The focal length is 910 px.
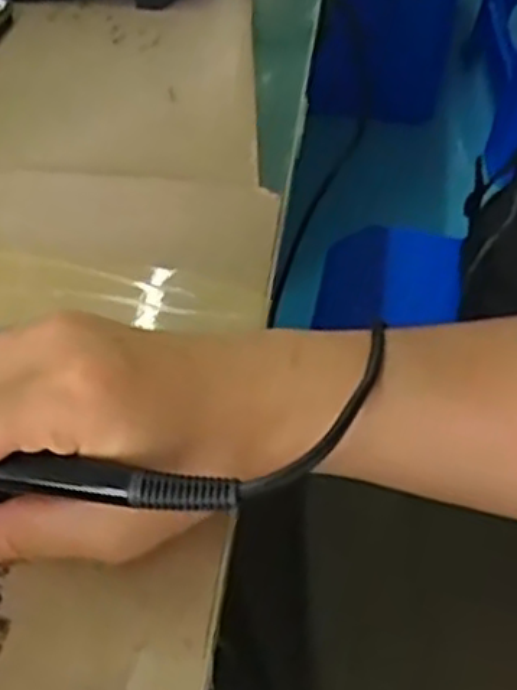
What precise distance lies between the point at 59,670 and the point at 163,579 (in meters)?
0.046

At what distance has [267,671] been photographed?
0.438 m

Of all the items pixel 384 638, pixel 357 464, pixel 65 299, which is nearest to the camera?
pixel 357 464

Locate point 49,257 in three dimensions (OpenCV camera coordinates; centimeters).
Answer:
(-9.7, -4.1, 41.5)

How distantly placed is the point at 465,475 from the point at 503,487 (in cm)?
1.7

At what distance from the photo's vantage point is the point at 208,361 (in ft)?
1.052

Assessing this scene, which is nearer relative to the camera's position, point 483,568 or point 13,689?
point 13,689

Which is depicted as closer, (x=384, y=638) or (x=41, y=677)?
(x=41, y=677)

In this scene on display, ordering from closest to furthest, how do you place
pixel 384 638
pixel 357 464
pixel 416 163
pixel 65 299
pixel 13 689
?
pixel 13 689
pixel 357 464
pixel 65 299
pixel 384 638
pixel 416 163

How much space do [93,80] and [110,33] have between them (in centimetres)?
4.8

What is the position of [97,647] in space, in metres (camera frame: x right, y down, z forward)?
(-0.056, 0.104, 0.315)

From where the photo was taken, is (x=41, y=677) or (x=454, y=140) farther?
(x=454, y=140)

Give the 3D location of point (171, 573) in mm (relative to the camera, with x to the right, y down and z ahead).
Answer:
(-31, 82, 328)

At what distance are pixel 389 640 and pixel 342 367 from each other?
0.562 ft

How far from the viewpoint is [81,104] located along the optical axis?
47.8 cm

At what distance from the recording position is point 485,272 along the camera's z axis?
2.341 feet

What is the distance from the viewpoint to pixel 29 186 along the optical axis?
443 millimetres

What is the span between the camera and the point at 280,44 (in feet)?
1.766

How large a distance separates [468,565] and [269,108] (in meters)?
0.251

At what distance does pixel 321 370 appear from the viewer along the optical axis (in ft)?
1.103

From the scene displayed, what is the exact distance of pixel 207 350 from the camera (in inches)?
12.87

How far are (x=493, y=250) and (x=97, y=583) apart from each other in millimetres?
481

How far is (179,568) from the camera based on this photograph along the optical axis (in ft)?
1.080
